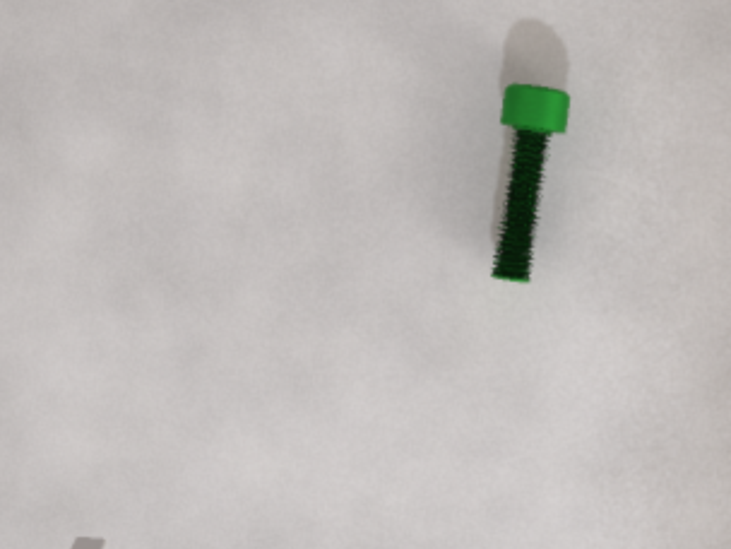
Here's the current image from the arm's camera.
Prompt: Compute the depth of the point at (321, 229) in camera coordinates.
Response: approx. 20.1 cm

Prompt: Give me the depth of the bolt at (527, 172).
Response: approx. 18.2 cm

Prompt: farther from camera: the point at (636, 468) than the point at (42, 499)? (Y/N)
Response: N

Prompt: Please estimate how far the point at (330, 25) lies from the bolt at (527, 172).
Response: approx. 5.0 cm

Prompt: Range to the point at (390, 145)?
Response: approx. 19.6 cm

